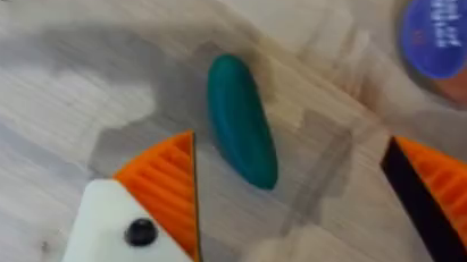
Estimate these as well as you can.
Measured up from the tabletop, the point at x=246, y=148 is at 3 centimeters.
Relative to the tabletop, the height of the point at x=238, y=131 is 3 centimeters.
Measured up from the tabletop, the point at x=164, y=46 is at 0 centimeters.
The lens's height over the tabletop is 27 centimeters.
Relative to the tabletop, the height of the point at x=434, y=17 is 4 centimeters.
